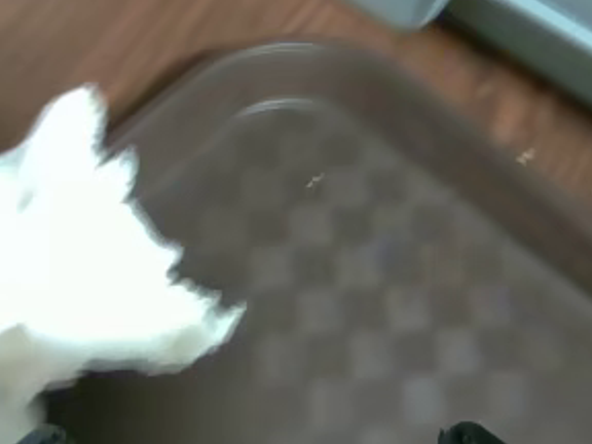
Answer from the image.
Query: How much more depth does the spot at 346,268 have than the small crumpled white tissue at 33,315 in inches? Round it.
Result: 2 inches.
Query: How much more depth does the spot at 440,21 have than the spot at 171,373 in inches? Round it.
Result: 3 inches.
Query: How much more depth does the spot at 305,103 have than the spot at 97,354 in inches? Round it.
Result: 3 inches.
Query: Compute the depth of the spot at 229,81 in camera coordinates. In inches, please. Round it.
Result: 8 inches.
